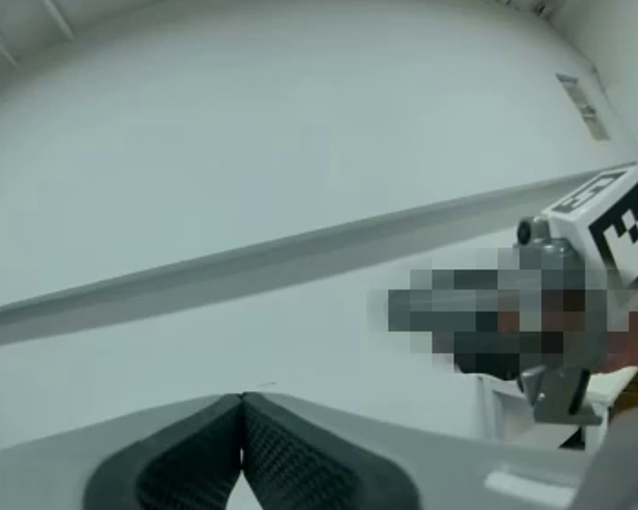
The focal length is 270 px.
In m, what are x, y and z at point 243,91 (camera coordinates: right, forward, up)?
(-0.285, 1.035, 0.695)

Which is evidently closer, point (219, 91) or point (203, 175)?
point (203, 175)

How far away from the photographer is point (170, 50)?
1.03 metres

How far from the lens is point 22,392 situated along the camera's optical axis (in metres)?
0.67

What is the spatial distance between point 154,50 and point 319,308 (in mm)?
1458

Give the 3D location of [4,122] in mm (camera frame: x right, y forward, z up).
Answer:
(-1568, 753, 752)

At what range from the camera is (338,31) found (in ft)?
4.07

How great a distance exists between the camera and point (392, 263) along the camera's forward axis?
1166mm

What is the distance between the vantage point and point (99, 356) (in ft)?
2.69

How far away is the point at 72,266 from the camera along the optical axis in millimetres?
728

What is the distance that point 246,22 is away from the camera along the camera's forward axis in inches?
45.19

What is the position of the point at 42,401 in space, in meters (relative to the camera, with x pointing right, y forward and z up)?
(-1.137, 0.696, -0.651)

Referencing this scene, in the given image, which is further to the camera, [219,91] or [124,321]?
[219,91]

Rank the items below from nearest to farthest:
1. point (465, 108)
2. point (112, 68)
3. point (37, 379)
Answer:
point (37, 379) < point (112, 68) < point (465, 108)

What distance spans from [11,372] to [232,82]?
1.68 metres

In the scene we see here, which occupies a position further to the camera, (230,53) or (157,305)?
(230,53)

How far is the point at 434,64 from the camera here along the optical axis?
1.32 meters

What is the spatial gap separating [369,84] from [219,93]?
0.66 m

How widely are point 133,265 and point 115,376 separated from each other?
482 mm

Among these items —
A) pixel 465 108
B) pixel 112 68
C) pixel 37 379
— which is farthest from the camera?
pixel 465 108

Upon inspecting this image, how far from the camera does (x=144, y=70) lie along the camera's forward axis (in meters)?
0.97

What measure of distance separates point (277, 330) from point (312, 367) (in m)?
0.19

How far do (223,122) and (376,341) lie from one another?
105.2cm
